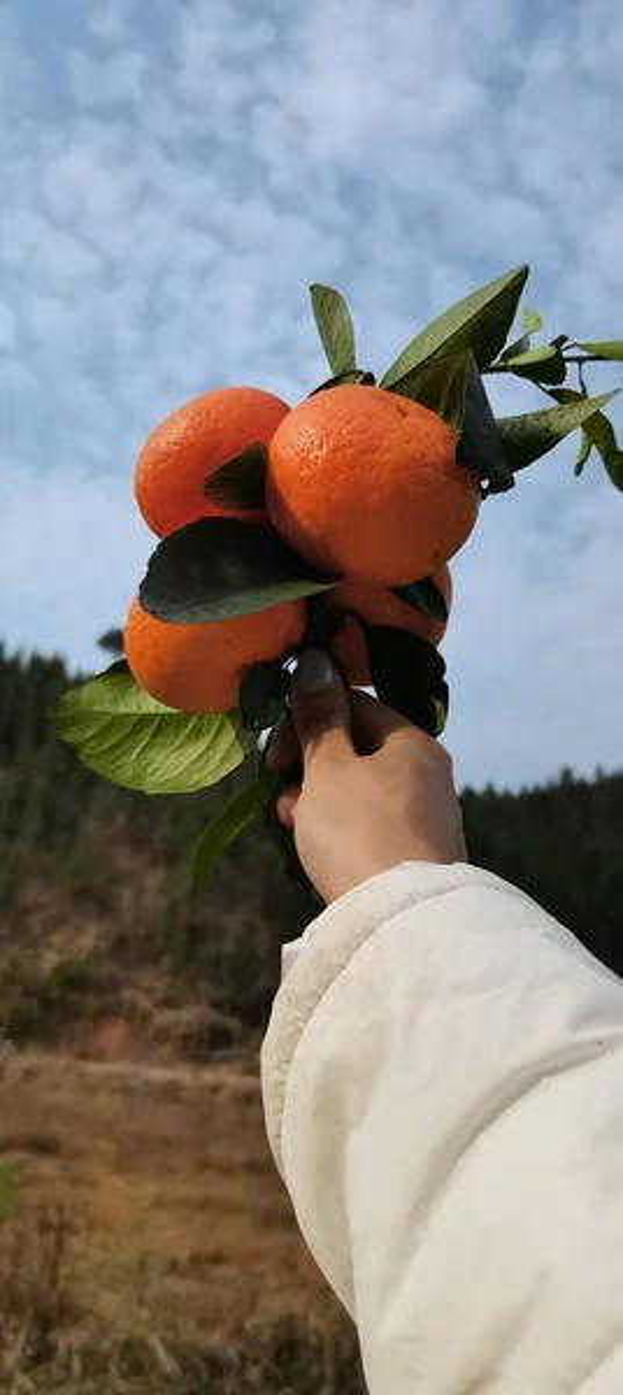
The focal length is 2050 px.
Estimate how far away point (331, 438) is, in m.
0.638
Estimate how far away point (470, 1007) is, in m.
0.539
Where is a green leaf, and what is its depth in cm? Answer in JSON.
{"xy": [147, 738], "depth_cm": 72.2}
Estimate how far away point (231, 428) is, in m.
0.674
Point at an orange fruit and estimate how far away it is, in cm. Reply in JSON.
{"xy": [370, 487], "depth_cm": 63.8}
